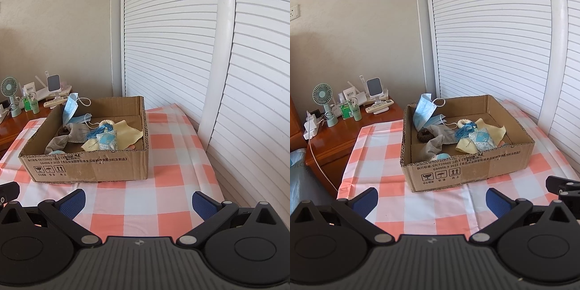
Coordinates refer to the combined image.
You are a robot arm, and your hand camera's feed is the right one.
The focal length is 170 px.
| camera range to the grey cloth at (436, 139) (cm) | 33.9 |
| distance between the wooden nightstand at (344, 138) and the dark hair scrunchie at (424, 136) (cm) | 37.3 |
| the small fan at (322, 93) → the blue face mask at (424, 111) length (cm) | 52.8 |
